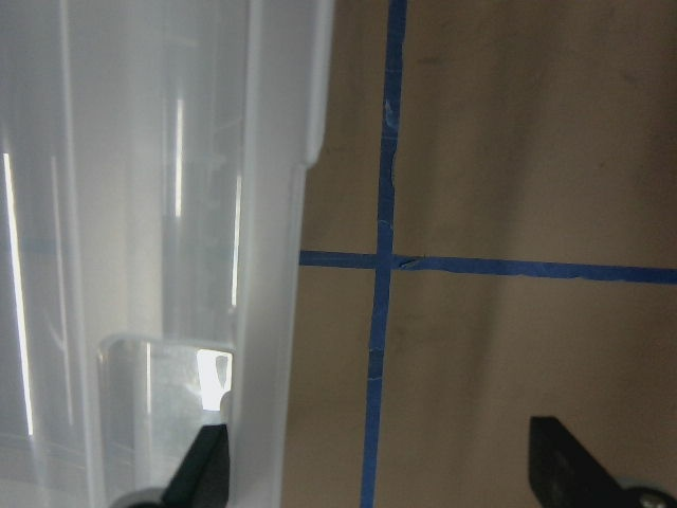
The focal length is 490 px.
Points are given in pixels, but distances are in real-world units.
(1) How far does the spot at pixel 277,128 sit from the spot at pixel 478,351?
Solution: 7.5 inches
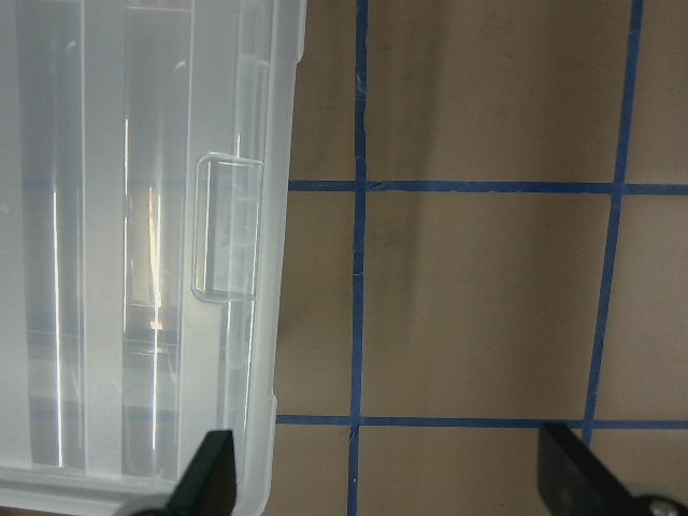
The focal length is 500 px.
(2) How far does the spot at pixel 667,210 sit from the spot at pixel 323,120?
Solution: 12.9 inches
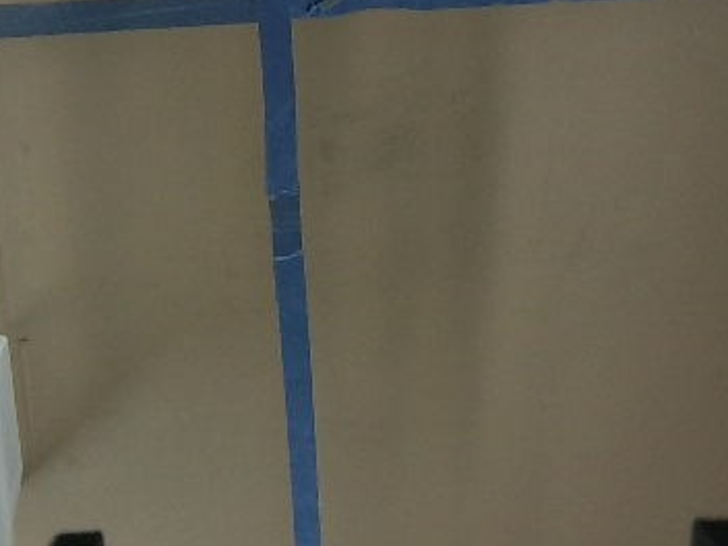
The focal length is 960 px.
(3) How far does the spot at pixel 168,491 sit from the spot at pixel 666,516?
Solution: 7.5 inches
